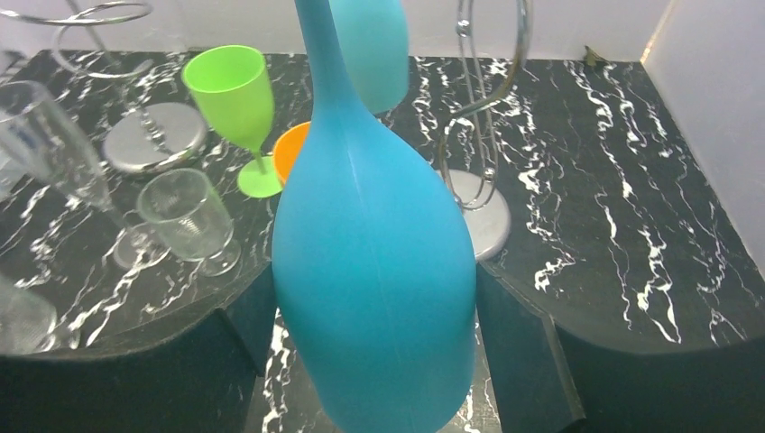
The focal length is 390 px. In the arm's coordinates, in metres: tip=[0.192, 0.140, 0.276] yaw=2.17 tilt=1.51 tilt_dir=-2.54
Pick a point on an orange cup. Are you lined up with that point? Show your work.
Orange cup: pixel (288, 146)
Going straight down, the gripper lands at: (362, 266)
Offset right in the picture ≈ -0.076 m
Offset up in the picture ≈ 0.180 m
Picture right, in the arm's axes = (cos(yaw), sin(yaw)) = (cos(2.17), sin(2.17)) = (-0.564, 0.826)
Picture up, in the arm's axes = (-sin(yaw), cos(yaw)) = (-0.826, -0.564)
Move = offset right × picture right + offset up × picture up = -0.076 × (-0.564, 0.826) + 0.180 × (-0.826, -0.564) = (-0.106, -0.164) m
Target = tip + move = (0.192, 0.140) + (-0.106, -0.164) = (0.086, -0.024) m
Length of the move = √((-0.106)² + (-0.164)²) = 0.195 m
Lined up (within 0.02 m)? 0.195 ≥ 0.02, so no
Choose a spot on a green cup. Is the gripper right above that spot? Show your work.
Green cup: pixel (245, 117)
Going straight down, the gripper lands at: (362, 266)
Offset right in the picture ≈ -0.138 m
Offset up in the picture ≈ 0.260 m
Picture right, in the arm's axes = (cos(yaw), sin(yaw)) = (cos(2.17), sin(2.17)) = (-0.564, 0.826)
Picture up, in the arm's axes = (-sin(yaw), cos(yaw)) = (-0.826, -0.564)
Move = offset right × picture right + offset up × picture up = -0.138 × (-0.564, 0.826) + 0.260 × (-0.826, -0.564) = (-0.137, -0.261) m
Target = tip + move = (0.192, 0.140) + (-0.137, -0.261) = (0.055, -0.121) m
Length of the move = √((-0.137)² + (-0.261)²) = 0.295 m
Lined up (within 0.02 m)? 0.295 ≥ 0.02, so no
